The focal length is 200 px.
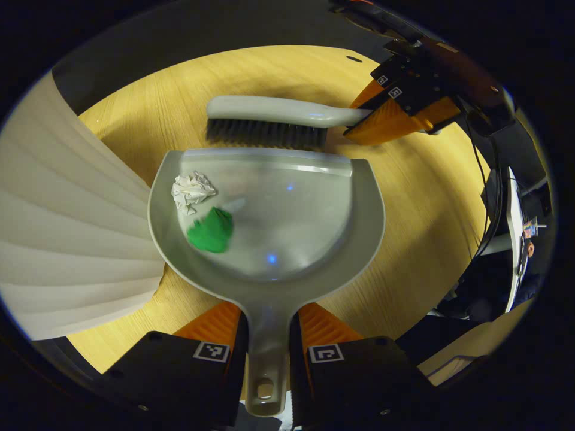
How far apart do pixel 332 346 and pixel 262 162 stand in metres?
0.169

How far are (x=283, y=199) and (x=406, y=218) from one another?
17.1cm

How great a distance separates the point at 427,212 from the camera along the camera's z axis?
23.1 centimetres

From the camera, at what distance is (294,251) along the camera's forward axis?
161 millimetres

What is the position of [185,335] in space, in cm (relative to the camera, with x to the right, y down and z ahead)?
(-5.1, 7.2, 7.1)

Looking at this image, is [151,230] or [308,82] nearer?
[151,230]

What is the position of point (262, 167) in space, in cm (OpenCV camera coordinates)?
(-2.3, -5.1, 17.3)

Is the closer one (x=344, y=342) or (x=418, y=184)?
(x=344, y=342)

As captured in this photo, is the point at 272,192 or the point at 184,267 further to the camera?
the point at 272,192

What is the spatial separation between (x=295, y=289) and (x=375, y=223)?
0.291 feet

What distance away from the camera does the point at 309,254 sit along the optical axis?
0.161 metres

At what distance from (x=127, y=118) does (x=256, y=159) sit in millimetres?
282

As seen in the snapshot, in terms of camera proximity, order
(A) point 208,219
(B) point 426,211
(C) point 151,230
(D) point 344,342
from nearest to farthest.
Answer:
1. (D) point 344,342
2. (C) point 151,230
3. (A) point 208,219
4. (B) point 426,211

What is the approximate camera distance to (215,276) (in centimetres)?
13.4

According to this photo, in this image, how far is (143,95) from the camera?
0.731ft

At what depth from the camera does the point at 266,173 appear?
6.83 inches

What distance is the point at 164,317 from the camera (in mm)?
145

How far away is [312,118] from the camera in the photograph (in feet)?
0.496

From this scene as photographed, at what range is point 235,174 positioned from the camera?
169 mm

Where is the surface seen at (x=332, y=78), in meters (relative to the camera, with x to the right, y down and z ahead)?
(0.109, -0.330, 0.302)

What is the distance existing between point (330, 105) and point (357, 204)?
0.698 feet

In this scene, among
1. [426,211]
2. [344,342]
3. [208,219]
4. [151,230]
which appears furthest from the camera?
[426,211]

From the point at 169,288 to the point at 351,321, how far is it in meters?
0.200
